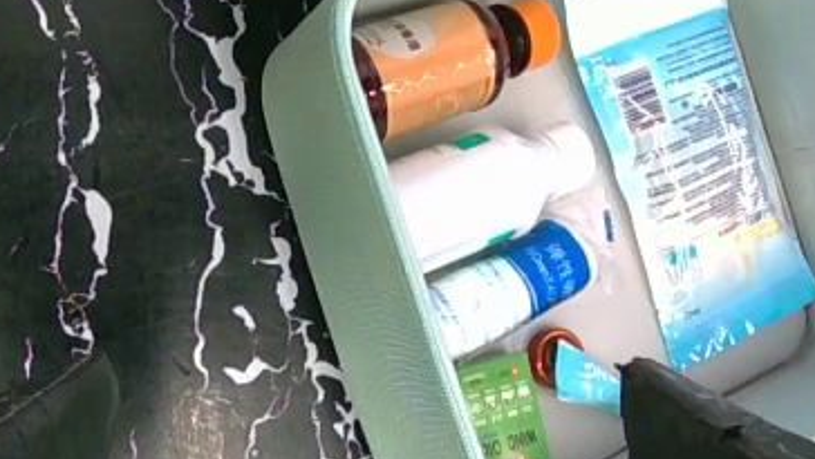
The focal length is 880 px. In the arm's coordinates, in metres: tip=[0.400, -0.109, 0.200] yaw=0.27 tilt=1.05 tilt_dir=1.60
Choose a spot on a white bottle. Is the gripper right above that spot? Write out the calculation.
White bottle: pixel (471, 193)
Where the gripper would land: (166, 375)
Offset right in the image ≈ 0.098 m
Offset up in the image ≈ 0.067 m
Image right, in the arm's axes = (cos(yaw), sin(yaw)) = (cos(0.27), sin(0.27)) = (0.964, 0.267)
Image up, in the arm's axes = (-sin(yaw), cos(yaw)) = (-0.267, 0.964)
Move = offset right × image right + offset up × image up = 0.098 × (0.964, 0.267) + 0.067 × (-0.267, 0.964) = (0.077, 0.091) m
New position = tip + move = (0.400, -0.109) + (0.077, 0.091) = (0.477, -0.018) m
Length of the move = √(0.077² + 0.091²) = 0.119 m
Lined up (within 0.02 m)? 0.119 ≥ 0.02, so no
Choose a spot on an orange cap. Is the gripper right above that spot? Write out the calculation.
Orange cap: pixel (545, 32)
Where the gripper would land: (166, 375)
Offset right in the image ≈ 0.134 m
Offset up in the image ≈ 0.136 m
Image right, in the arm's axes = (cos(yaw), sin(yaw)) = (cos(0.27), sin(0.27)) = (0.964, 0.267)
Image up, in the arm's axes = (-sin(yaw), cos(yaw)) = (-0.267, 0.964)
Move = offset right × image right + offset up × image up = 0.134 × (0.964, 0.267) + 0.136 × (-0.267, 0.964) = (0.093, 0.167) m
New position = tip + move = (0.400, -0.109) + (0.093, 0.167) = (0.493, 0.058) m
Length of the move = √(0.093² + 0.167²) = 0.191 m
Lined up (within 0.02 m)? 0.191 ≥ 0.02, so no
